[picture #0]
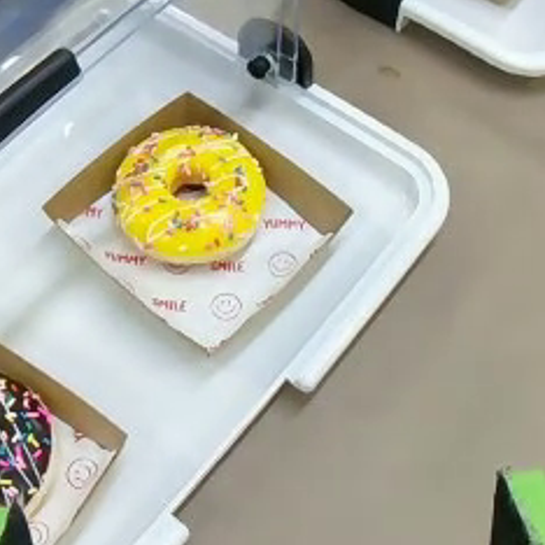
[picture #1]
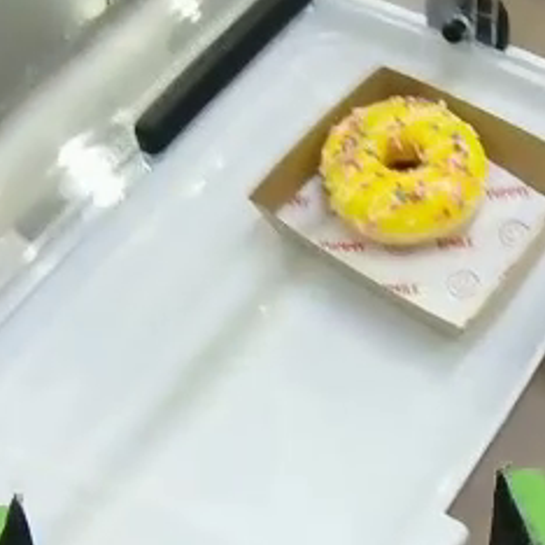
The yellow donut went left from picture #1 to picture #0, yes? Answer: yes
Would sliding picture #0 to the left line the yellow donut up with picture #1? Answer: no
